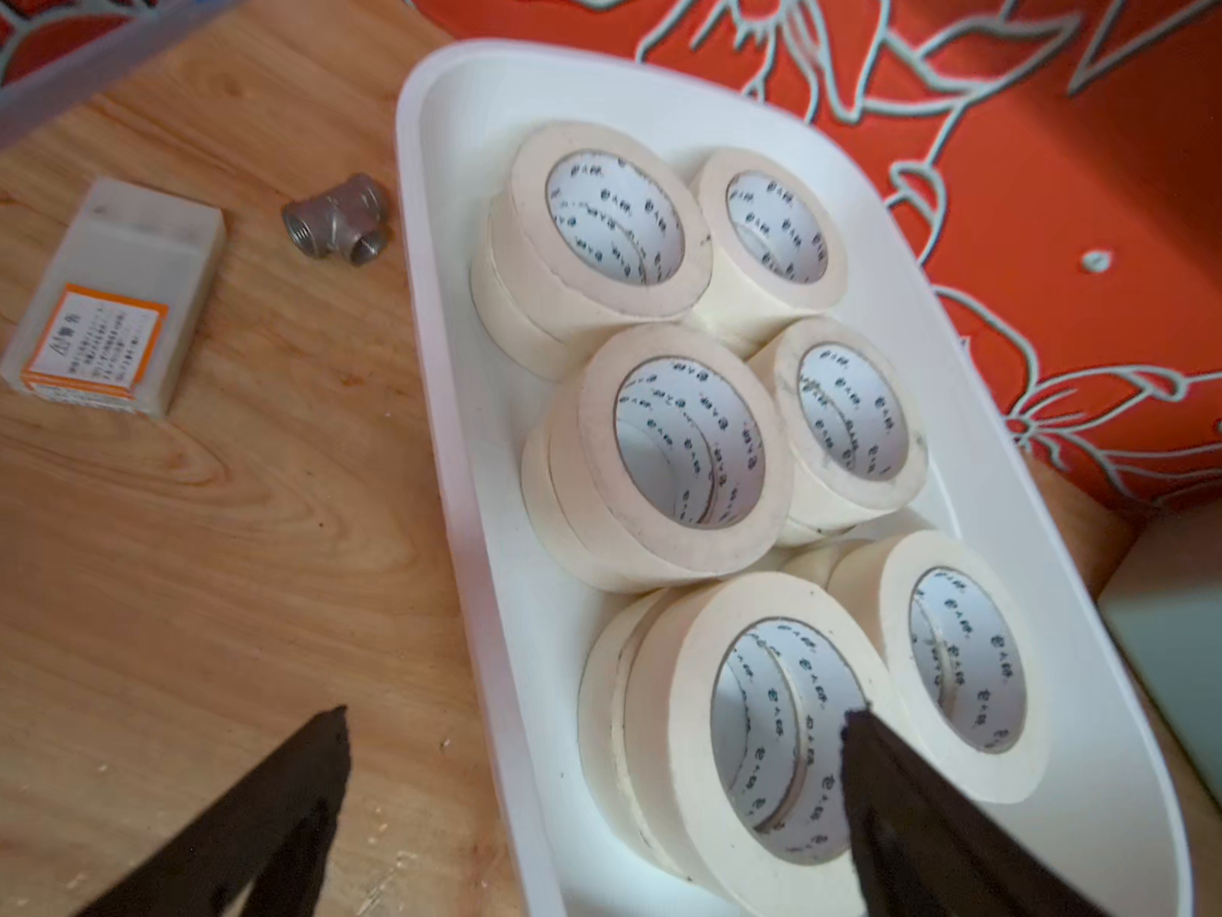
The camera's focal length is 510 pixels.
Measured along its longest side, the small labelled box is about 10 centimetres.
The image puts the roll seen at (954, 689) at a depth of 28 centimetres.
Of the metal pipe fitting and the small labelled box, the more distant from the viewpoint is the metal pipe fitting.
